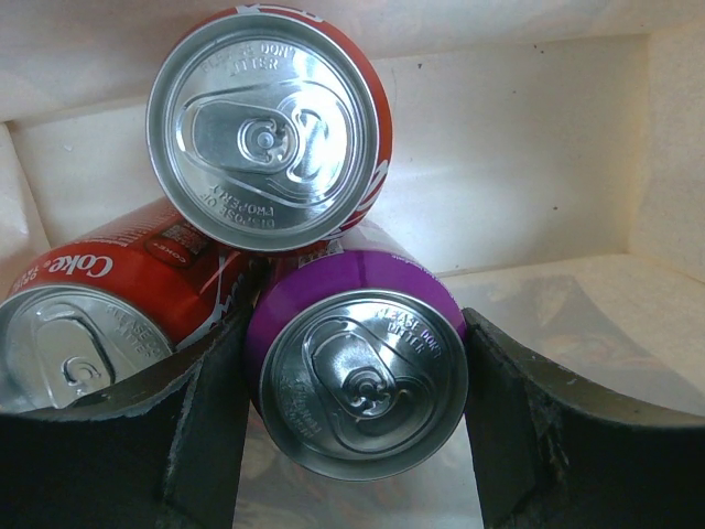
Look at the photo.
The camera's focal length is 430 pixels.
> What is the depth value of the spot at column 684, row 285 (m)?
0.196 metres
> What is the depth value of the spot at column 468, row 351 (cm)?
12.3 centimetres
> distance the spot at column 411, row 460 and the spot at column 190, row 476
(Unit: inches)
2.2 inches
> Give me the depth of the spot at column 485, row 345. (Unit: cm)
11.0 centimetres
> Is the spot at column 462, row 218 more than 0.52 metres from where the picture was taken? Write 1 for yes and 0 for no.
0
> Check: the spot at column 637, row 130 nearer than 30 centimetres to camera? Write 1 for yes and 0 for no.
1
